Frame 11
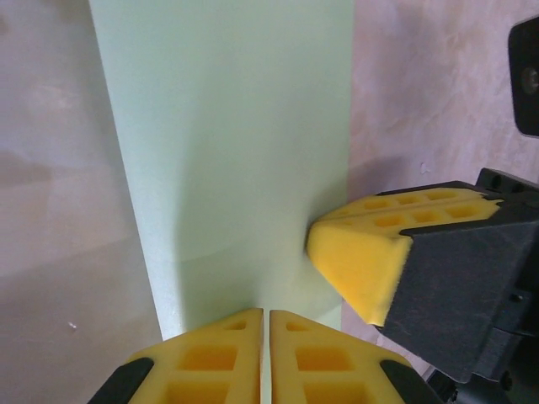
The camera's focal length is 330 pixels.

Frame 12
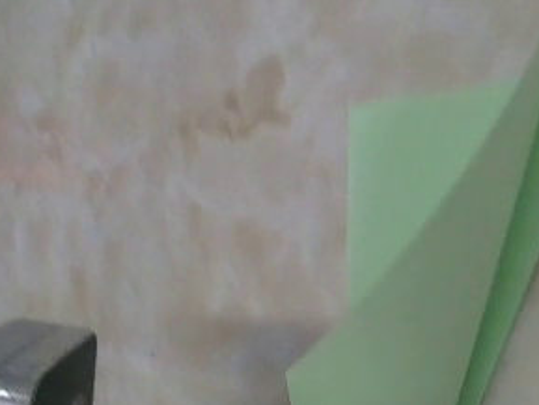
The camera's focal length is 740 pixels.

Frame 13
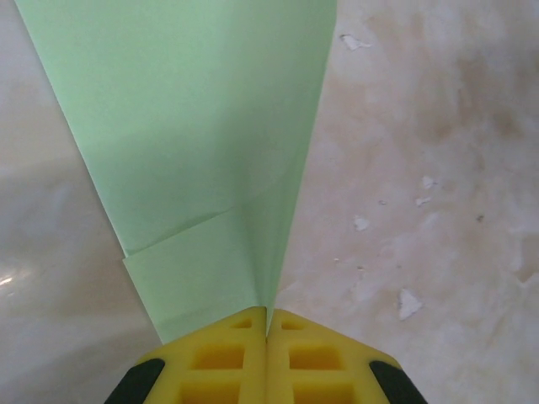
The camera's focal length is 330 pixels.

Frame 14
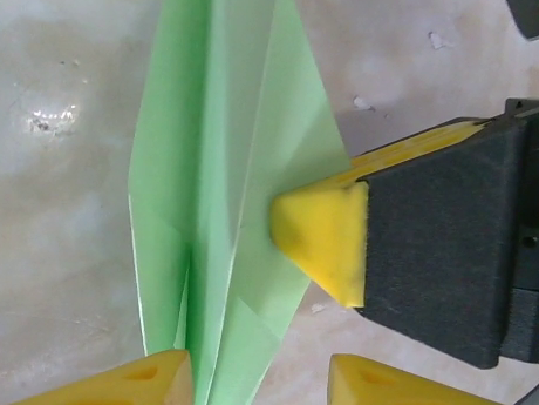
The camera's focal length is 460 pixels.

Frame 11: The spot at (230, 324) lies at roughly 81 mm from the camera.
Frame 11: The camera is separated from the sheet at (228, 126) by 91 mm.
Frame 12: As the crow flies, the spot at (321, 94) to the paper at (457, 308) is 100 mm.
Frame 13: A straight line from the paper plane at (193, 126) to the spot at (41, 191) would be 46 mm long.
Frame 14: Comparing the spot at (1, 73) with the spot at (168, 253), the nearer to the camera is the spot at (1, 73).
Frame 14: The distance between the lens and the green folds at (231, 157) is 131 mm.
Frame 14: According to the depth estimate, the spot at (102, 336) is 136 mm from the camera.
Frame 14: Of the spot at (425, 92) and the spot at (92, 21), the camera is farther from the spot at (425, 92).
